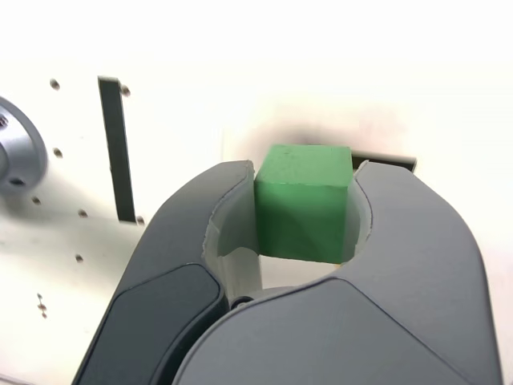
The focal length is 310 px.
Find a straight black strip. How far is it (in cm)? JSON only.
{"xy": [109, 86], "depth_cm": 27.1}
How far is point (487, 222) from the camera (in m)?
0.305
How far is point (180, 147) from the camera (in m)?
0.293
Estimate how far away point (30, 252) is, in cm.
37.1
